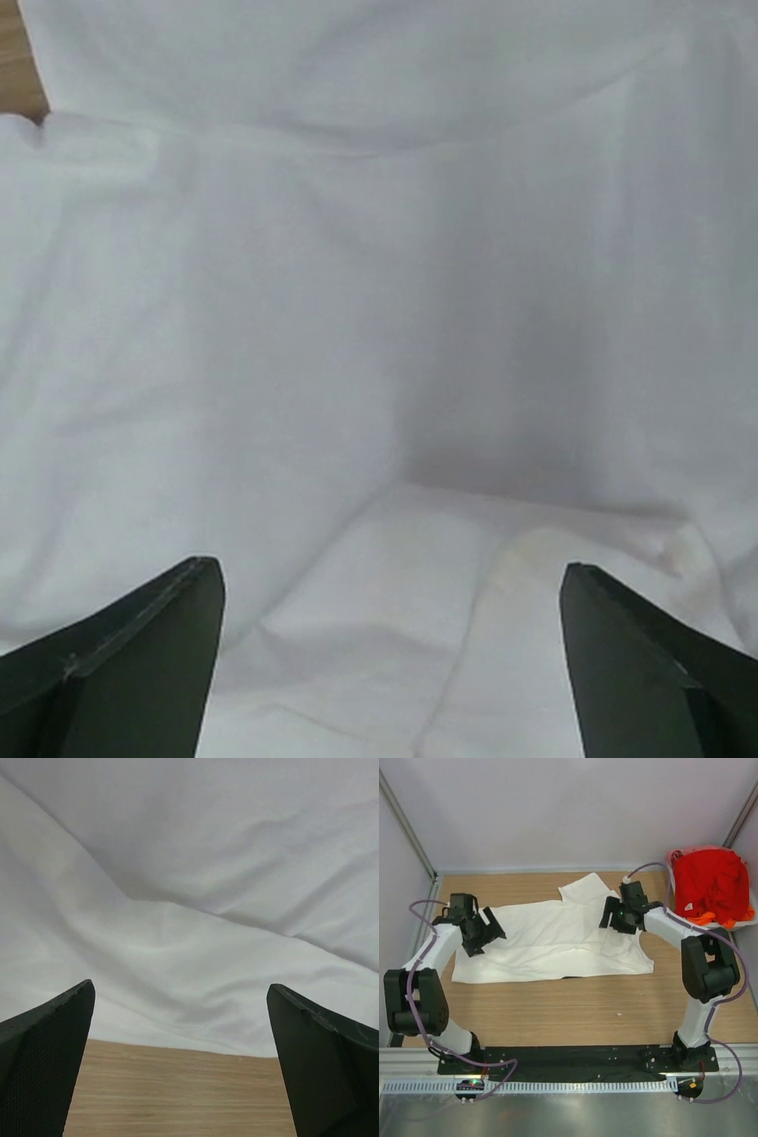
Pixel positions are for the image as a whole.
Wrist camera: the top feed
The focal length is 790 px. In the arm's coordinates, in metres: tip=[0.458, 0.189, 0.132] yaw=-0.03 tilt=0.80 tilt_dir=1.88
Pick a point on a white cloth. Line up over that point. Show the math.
White cloth: pixel (419, 362)
Going straight down, the gripper lands at: (504, 496)
Offset right in the image: about -0.028 m
Offset up in the image: about 0.042 m
Image right, in the arm's axes = (cos(yaw), sin(yaw)) = (cos(-0.03), sin(-0.03)) = (1.000, -0.030)
Image up, in the arm's axes = (-sin(yaw), cos(yaw)) = (0.030, 1.000)
Move = offset right * image right + offset up * image up = -0.028 * (1.000, -0.030) + 0.042 * (0.030, 1.000) = (-0.027, 0.043) m
Target = tip + move = (0.458, 0.189) + (-0.027, 0.043) = (0.431, 0.232) m
Length of the move = sqrt((-0.027)^2 + 0.043^2) = 0.051 m
Lined up before moving (within 0.02 m)? 0.051 >= 0.02, so no
